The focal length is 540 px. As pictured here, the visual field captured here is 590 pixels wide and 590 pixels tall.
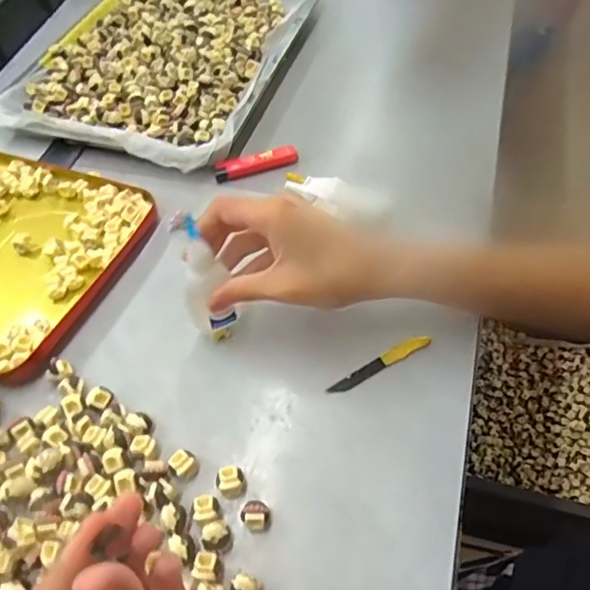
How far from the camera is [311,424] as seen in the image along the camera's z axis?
350 millimetres

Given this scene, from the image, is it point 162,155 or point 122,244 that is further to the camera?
point 162,155

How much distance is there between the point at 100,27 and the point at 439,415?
57.3 cm

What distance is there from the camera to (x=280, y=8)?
66.8 centimetres

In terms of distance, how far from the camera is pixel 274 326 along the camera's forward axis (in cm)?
40.6

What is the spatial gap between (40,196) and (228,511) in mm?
344

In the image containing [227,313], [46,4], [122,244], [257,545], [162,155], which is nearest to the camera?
[257,545]

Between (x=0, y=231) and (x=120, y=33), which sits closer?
(x=0, y=231)

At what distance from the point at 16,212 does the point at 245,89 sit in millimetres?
252

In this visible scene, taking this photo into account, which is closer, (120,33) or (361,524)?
(361,524)

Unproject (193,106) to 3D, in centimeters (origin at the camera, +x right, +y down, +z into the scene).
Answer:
(-10.0, -18.5, 54.2)

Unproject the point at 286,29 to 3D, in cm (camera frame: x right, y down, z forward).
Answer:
(-0.9, -29.8, 62.1)

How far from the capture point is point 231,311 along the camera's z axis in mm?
380

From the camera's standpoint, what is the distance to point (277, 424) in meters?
0.353

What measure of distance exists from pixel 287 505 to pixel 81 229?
0.936ft

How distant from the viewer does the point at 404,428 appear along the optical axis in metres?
0.348

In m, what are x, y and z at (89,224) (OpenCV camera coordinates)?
(-0.173, -0.059, 0.461)

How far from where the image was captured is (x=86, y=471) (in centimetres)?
33.0

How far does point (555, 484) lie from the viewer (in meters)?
0.906

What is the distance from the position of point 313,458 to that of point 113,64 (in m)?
0.459

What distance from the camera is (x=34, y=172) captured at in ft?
1.670

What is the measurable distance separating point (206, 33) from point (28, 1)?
9.79 inches

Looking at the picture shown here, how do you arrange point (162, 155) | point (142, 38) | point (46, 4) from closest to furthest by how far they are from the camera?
point (162, 155)
point (142, 38)
point (46, 4)
